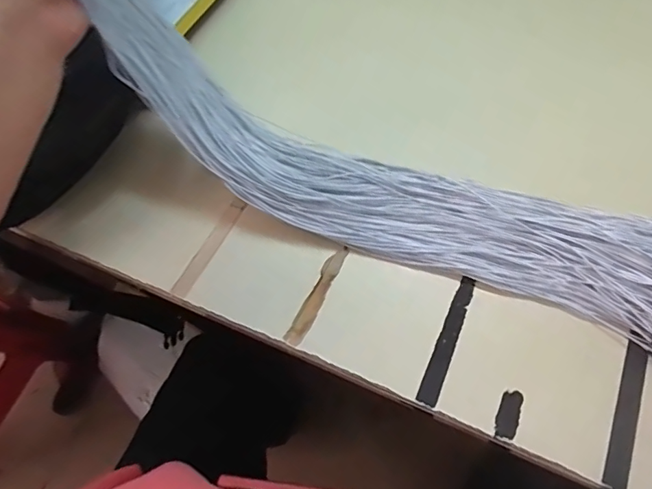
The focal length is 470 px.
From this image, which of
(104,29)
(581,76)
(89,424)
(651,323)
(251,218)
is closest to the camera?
(651,323)

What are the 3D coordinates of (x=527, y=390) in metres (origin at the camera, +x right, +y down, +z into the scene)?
(0.178, 0.128, 0.409)

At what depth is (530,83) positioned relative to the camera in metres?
0.668

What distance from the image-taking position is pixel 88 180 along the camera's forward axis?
0.452 metres

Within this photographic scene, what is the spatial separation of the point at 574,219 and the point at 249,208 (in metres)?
0.277

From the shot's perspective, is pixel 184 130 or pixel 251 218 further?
pixel 251 218

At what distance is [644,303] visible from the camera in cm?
31.2

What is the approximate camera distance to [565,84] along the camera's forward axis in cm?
66.2

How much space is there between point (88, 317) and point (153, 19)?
44.22 inches

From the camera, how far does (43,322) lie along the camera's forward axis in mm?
1299

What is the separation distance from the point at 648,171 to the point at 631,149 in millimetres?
42

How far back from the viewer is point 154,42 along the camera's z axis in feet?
1.256

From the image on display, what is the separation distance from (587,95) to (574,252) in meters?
0.452

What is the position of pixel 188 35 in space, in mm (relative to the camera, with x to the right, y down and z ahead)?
(-151, -236, 538)

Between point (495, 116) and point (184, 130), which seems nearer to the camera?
point (184, 130)

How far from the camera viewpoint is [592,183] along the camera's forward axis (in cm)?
68.8

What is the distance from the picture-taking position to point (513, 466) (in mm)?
533

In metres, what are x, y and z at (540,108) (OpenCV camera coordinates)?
(0.334, -0.211, 0.679)

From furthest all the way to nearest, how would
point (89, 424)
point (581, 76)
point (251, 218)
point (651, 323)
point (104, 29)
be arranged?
point (89, 424)
point (581, 76)
point (251, 218)
point (104, 29)
point (651, 323)

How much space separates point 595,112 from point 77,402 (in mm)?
1193

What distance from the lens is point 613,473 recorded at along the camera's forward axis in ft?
0.966

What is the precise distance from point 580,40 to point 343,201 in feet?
1.671

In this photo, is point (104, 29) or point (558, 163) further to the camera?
point (558, 163)
